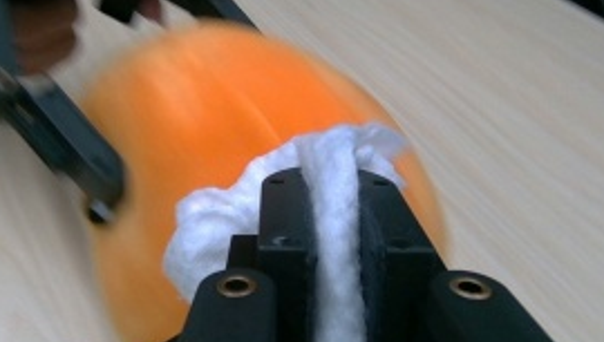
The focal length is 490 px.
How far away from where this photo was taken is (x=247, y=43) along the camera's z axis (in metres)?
0.139

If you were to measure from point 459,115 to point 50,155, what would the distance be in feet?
0.892

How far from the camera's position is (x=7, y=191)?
237 millimetres

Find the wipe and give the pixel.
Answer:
(327, 166)

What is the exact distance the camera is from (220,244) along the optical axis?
0.090 meters

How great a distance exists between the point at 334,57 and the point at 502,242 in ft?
0.589

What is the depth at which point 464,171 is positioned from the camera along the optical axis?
0.978 feet

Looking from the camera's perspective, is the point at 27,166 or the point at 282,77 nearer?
the point at 282,77

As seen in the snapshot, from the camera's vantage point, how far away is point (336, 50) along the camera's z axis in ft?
1.220

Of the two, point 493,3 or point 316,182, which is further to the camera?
point 493,3

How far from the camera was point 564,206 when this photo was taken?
0.951ft

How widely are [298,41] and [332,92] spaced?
0.253m

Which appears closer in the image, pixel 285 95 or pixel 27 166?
pixel 285 95

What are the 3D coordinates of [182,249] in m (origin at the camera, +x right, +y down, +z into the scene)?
(-0.022, 0.015, 0.090)

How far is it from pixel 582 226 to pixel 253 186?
0.248m

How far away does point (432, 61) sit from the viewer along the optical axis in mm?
381

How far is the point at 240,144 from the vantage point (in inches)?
4.38

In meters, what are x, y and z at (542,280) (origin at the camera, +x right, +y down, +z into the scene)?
(0.120, 0.055, 0.250)

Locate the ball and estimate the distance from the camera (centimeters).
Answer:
[193, 106], 11.7 centimeters
